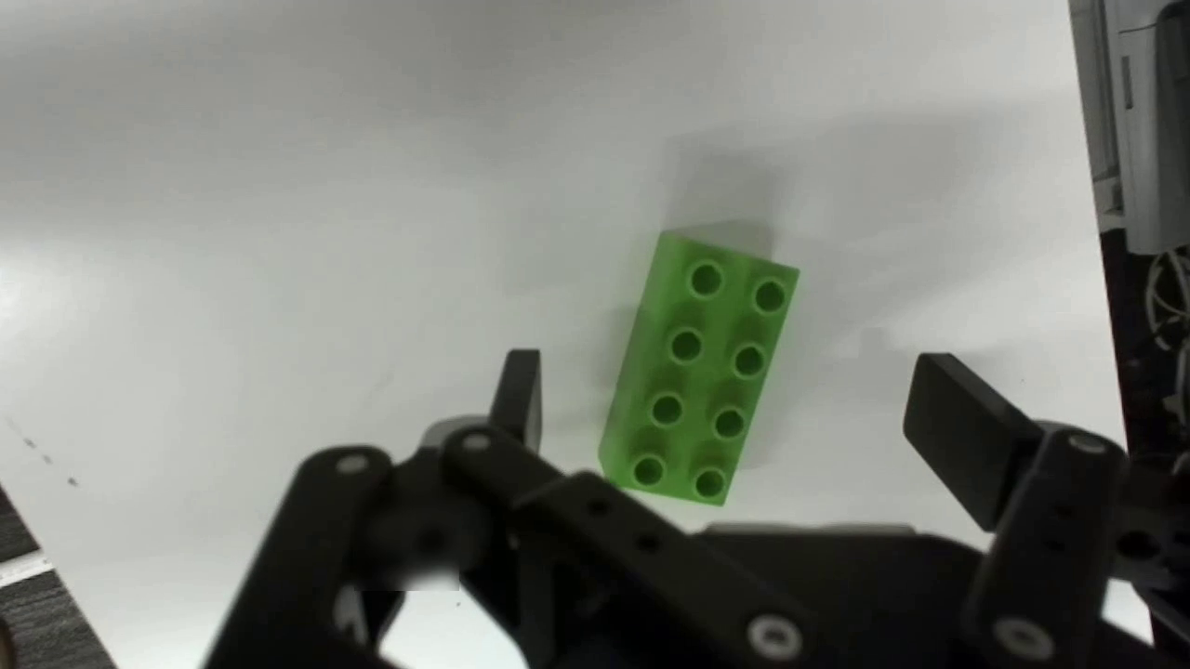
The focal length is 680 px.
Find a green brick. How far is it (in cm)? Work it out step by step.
Pixel: (694, 376)
Endpoints: (659, 494), (731, 248)
Size in pixels = √((731 - 659)² + (494 - 248)²) = 256 px
True size ≈ 6.8 cm
Distance from the camera = focal length · true size / size in pixels = 680 · 6.8 / 256 = 18.1 cm
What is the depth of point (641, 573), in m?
0.08
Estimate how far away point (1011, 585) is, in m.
0.07
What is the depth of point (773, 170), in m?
0.19
